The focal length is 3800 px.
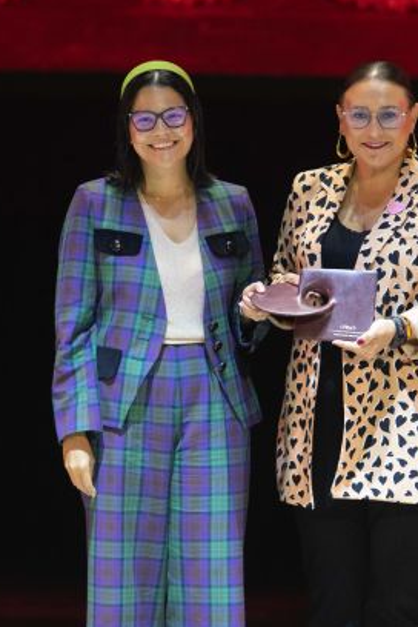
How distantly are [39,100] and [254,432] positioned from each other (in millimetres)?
1446

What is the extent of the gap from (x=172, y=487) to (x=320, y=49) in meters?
2.64

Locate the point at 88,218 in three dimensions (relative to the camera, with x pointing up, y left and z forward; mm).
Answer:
(192, 246, 7733)

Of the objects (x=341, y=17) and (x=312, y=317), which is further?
(x=341, y=17)

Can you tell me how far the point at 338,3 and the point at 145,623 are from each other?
107 inches

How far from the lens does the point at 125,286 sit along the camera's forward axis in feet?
25.2

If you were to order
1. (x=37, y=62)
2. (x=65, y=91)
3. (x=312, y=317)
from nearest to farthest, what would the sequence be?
(x=312, y=317), (x=37, y=62), (x=65, y=91)

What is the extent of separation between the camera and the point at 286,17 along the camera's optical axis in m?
10.1

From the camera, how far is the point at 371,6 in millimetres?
9999

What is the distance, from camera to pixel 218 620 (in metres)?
7.75

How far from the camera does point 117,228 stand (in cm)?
774

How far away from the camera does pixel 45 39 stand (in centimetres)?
1000

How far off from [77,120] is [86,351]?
5.95 meters

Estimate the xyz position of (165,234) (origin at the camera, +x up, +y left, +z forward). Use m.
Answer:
(0.16, 0.09, 7.81)

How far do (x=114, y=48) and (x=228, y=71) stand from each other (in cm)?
32

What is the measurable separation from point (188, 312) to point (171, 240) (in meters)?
0.17

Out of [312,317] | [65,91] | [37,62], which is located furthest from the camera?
[65,91]

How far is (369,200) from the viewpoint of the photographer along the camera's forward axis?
7.72 meters

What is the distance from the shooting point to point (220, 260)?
25.7ft

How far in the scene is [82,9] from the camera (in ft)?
32.8

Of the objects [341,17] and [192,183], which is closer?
[192,183]

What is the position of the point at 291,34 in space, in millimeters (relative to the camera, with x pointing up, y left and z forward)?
(742, -219, 10102)

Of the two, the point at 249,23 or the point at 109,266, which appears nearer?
the point at 109,266
